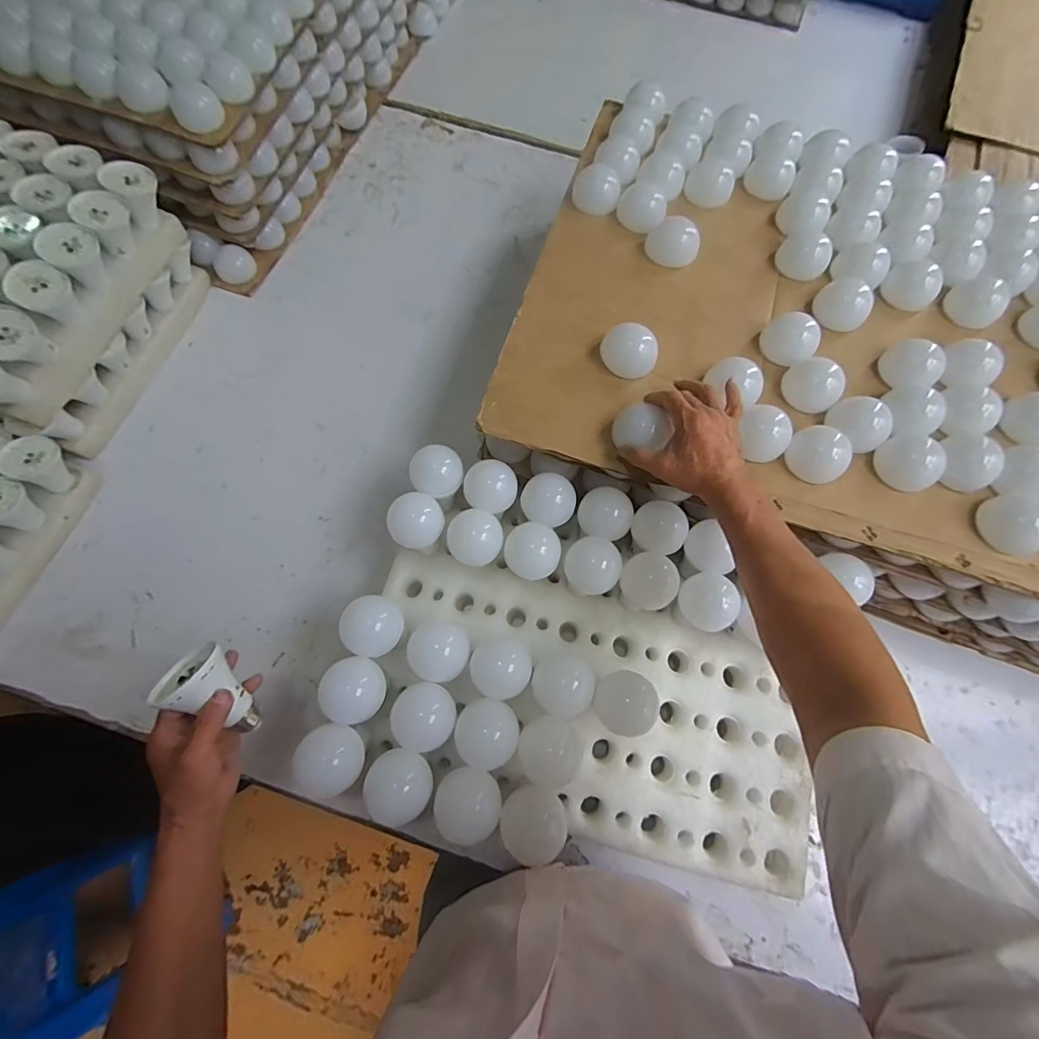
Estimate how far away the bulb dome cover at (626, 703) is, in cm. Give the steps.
Edge pixels: (626, 670), (626, 737)
Physical size ≈ 7.1 cm
Size in the image = 737 − 670 = 67 px
Focal length ≈ 460 px
Depth = focal length × physical size ÷ size in the image = 460 × 7.1 ÷ 67 = 48.7 cm
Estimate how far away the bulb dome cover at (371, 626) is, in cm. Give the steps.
Edge pixels: (338, 626), (404, 626)
Physical size ≈ 7.1 cm
Size in the image = 404 − 338 = 66 px
Depth = focal length × physical size ÷ size in the image = 460 × 7.1 ÷ 66 = 49.5 cm
